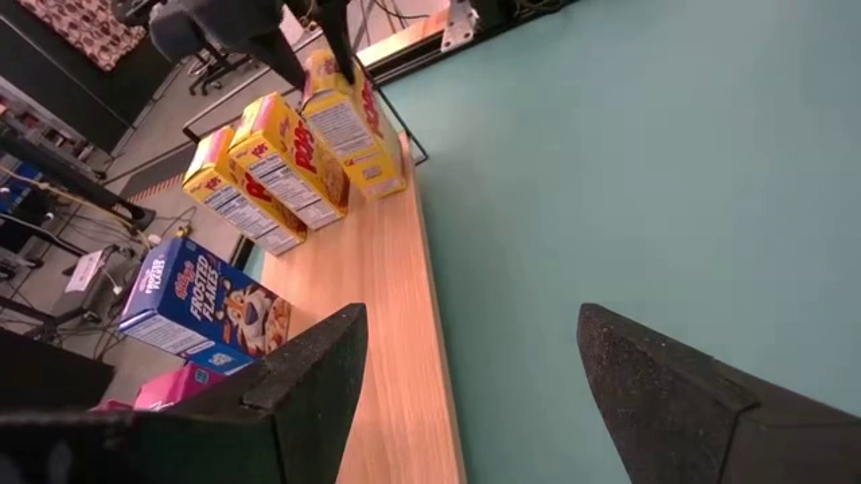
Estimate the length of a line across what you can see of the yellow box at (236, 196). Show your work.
Real span ≈ 13.0 cm
Opposite edges: (198, 146), (279, 253)
Apparent span = √((279 − 198)² + (253 − 146)²) = 134 px
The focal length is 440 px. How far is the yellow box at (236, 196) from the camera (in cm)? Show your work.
Depth = focal length × real span ÷ apparent span = 440 × 13.0 ÷ 134 = 42.7 cm
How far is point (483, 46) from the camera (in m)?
0.588
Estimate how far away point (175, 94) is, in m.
5.016
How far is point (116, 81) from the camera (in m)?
4.796
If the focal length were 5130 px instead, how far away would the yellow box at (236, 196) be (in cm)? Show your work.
Depth = focal length × real span ÷ apparent span = 5130 × 13.0 ÷ 134 = 497.7 cm
